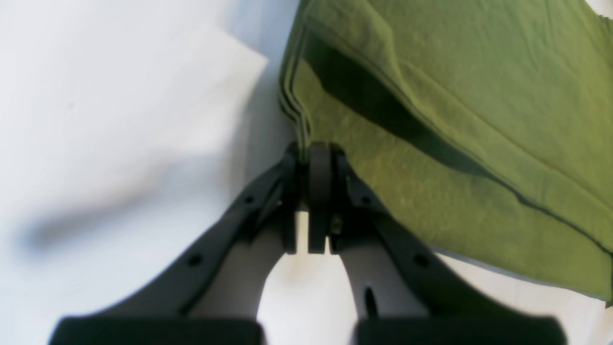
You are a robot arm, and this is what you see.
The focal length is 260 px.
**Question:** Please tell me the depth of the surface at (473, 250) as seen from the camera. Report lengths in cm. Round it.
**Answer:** It's roughly 19 centimeters from the lens.

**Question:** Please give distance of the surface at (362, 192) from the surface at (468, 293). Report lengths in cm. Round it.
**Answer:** Best guess: 4 centimeters.

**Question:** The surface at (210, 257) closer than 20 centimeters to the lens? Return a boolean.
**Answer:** True

